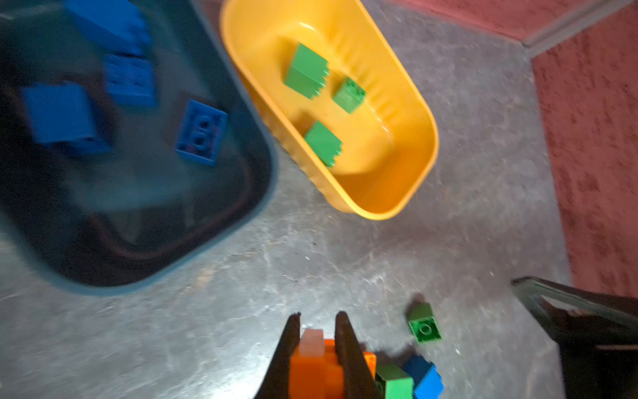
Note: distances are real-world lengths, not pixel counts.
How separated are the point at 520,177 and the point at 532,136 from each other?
11.2 cm

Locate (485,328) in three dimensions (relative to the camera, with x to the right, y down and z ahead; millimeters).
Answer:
(277, 199, 367)

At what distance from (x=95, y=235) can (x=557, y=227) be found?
30.48 inches

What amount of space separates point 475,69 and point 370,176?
33.9cm

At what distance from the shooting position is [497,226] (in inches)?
16.14

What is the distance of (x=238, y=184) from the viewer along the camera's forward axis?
0.772ft

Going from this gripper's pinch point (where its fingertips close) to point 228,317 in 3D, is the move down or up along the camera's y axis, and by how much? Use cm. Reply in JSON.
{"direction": "down", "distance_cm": 6.0}

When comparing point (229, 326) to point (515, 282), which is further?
point (229, 326)

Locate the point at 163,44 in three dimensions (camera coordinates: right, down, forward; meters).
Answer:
(-0.152, -0.142, 0.222)

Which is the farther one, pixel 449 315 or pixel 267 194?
pixel 449 315

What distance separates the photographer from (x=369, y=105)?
0.315m

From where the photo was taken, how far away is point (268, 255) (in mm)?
244

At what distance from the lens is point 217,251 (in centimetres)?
22.5

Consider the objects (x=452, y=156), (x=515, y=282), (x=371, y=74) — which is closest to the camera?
(x=515, y=282)

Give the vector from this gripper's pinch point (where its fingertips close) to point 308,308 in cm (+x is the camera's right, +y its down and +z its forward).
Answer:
(-0.8, 6.6, 16.1)

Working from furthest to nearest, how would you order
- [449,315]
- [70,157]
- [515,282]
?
[449,315], [70,157], [515,282]

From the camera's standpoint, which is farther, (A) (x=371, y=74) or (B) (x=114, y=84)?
(A) (x=371, y=74)

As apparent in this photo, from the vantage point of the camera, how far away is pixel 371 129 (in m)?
0.315

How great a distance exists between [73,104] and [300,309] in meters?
0.259

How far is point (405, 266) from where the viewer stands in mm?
317

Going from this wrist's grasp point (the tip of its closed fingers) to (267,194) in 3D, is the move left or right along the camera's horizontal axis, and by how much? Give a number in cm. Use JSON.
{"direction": "left", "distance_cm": 4.0}

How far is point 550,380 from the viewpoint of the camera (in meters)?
0.420

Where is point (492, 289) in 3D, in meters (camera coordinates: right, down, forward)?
(0.302, 0.147, 0.384)

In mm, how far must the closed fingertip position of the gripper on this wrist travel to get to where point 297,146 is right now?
155

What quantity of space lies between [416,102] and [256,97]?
191 mm

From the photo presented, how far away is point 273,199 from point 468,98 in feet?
1.344

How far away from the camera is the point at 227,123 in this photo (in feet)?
0.768
